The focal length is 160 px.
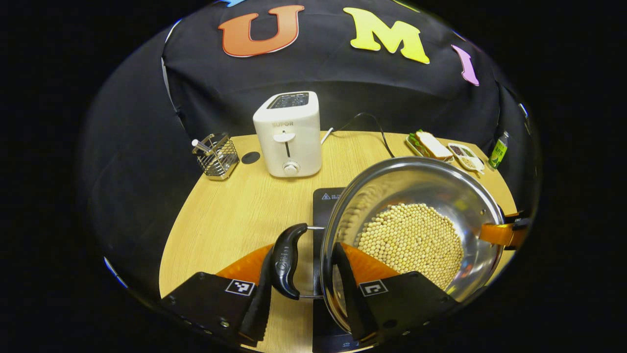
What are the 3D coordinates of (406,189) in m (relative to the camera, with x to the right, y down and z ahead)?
(0.137, 0.019, 0.197)

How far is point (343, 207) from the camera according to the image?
142mm

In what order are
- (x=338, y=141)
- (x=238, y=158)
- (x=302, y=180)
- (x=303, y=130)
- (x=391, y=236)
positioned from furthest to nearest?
(x=338, y=141) → (x=238, y=158) → (x=302, y=180) → (x=303, y=130) → (x=391, y=236)

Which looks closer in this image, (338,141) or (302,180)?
(302,180)

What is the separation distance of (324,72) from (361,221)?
50.4cm

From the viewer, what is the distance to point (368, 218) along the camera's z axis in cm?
18.9

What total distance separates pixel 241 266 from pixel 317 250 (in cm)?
11.5

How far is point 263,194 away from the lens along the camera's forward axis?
304 mm

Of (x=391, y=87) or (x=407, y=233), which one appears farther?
(x=391, y=87)

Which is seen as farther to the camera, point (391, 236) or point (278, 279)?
point (391, 236)

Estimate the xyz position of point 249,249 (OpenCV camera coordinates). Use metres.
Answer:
(-0.101, 0.130, 0.216)

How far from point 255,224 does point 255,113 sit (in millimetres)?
221

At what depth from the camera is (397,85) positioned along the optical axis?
41.1 cm

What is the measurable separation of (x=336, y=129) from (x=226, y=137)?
0.385 m

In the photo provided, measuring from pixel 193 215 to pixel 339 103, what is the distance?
0.570 m

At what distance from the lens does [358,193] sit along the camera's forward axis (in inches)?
6.37

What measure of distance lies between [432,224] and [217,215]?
15.03 inches

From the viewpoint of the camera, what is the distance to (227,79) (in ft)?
1.239

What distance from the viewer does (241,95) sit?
435mm

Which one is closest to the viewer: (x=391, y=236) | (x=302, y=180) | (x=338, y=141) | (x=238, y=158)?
(x=391, y=236)

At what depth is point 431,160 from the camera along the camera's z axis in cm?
17.6

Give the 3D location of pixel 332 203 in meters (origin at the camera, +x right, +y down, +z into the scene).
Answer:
(0.032, 0.043, 0.231)

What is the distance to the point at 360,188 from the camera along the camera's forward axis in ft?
0.528
